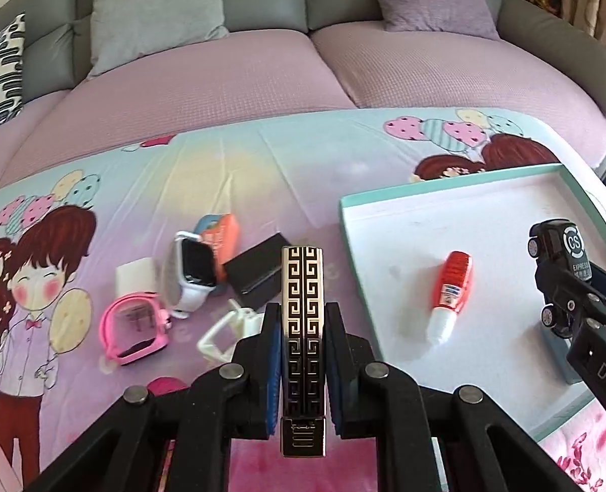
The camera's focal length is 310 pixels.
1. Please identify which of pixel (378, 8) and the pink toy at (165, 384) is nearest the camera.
Between the pink toy at (165, 384) and pixel (378, 8), the nearer to the camera turns out to be the pink toy at (165, 384).
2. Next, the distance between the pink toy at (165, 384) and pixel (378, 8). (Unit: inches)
Pixel (378, 8) lies at a distance from the pink toy at (165, 384) of about 39.0 in.
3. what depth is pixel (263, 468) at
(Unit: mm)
The depth of pixel (263, 468) is 165 mm.
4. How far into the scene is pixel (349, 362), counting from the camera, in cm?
In camera coordinates, pixel (349, 362) has a depth of 8.5 cm.
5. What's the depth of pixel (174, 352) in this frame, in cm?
From the viewpoint of this photo, pixel (174, 352) is 21.6 cm away.
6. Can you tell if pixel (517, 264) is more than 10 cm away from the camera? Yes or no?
yes
